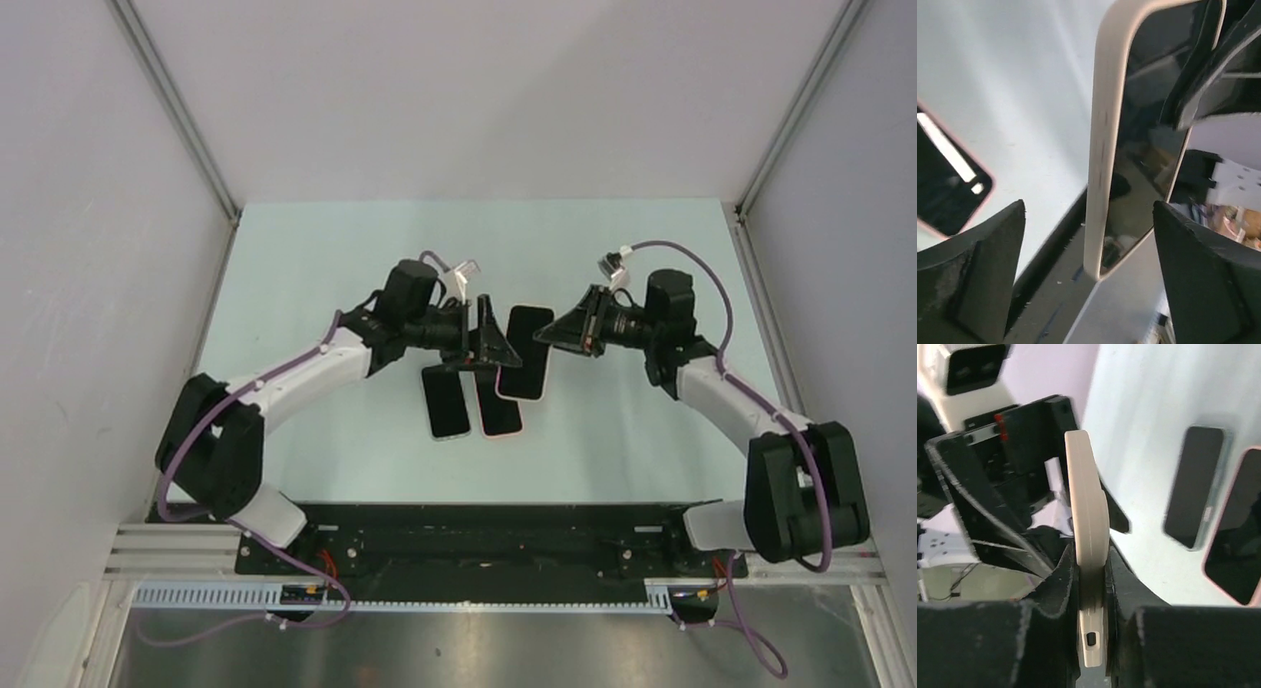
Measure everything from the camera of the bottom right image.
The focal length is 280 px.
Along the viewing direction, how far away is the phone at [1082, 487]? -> Roughly 4.4 inches
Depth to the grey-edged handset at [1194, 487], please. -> Roughly 13.4 inches
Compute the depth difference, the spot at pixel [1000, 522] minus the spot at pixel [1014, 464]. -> Roughly -1.7 inches
